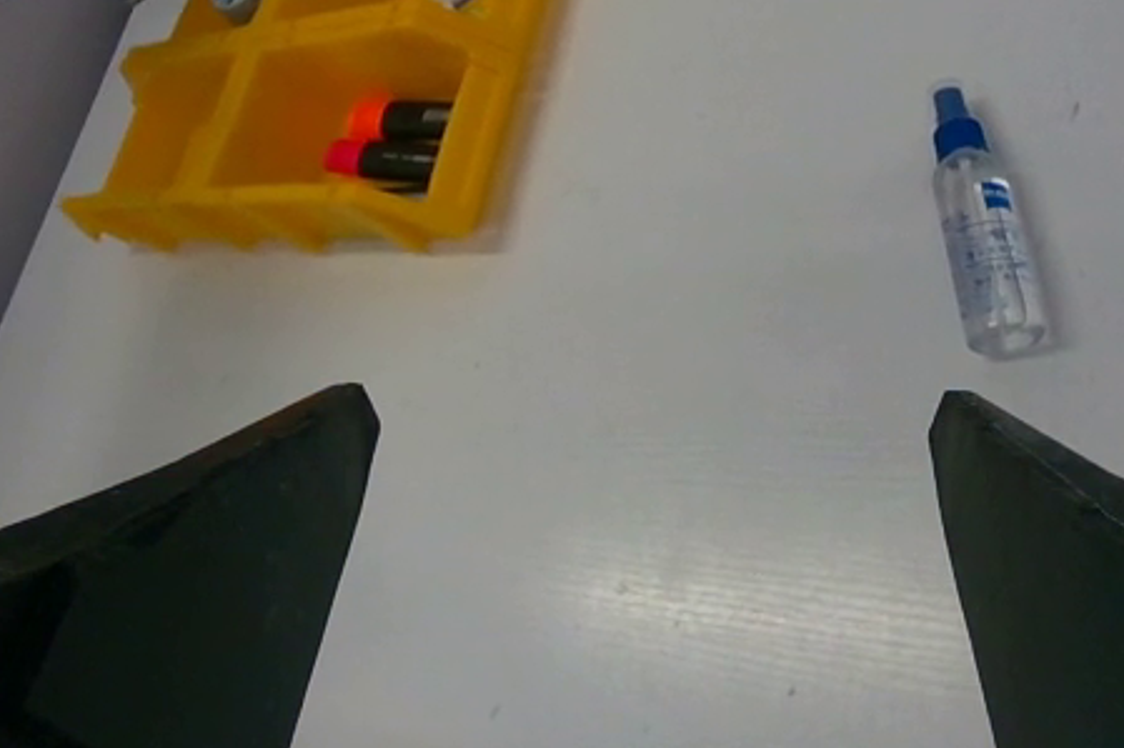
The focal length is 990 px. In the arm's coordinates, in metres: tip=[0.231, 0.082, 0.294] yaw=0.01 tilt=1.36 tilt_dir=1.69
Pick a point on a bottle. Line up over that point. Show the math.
Bottle: pixel (990, 248)
Where the gripper would land: (1008, 631)
Error right in the image ≈ 0.018 m
Error up in the image ≈ 0.147 m
Image right, in the arm's axes = (cos(yaw), sin(yaw)) = (cos(0.01), sin(0.01)) = (1.000, 0.010)
Image up, in the arm's axes = (-sin(yaw), cos(yaw)) = (-0.010, 1.000)
Move = error right * image right + error up * image up = 0.018 * (1.000, 0.010) + 0.147 * (-0.010, 1.000) = (0.017, 0.147) m
New position = tip + move = (0.231, 0.082) + (0.017, 0.147) = (0.248, 0.229) m
Length of the move = sqrt(0.017^2 + 0.147^2) = 0.148 m
Lined up before moving (within 0.02 m)? 0.148 >= 0.02, so no
